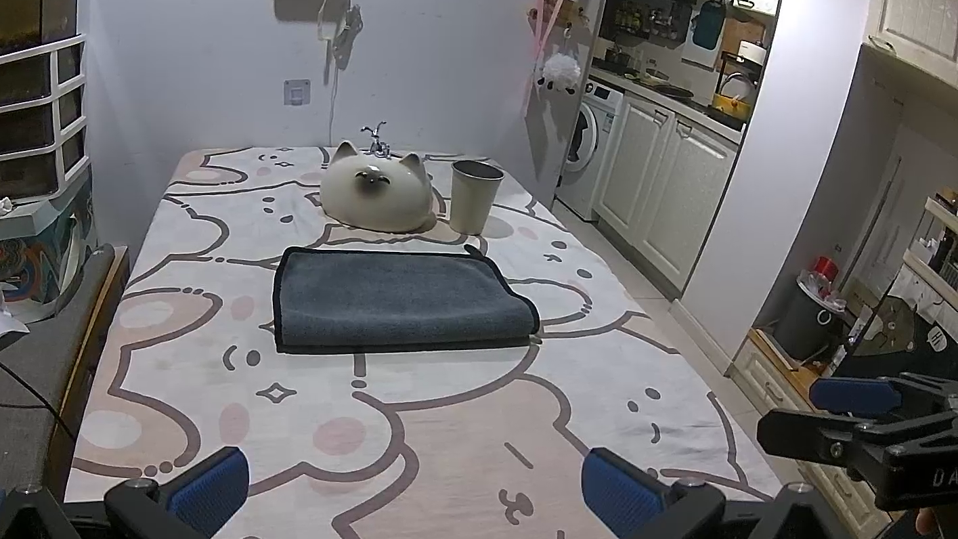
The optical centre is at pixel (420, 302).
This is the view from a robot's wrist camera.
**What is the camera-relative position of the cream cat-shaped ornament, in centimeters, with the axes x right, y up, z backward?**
(-5.6, 20.1, -72.8)

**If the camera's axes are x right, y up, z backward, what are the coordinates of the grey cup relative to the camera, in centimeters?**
(9.3, 21.1, -75.1)

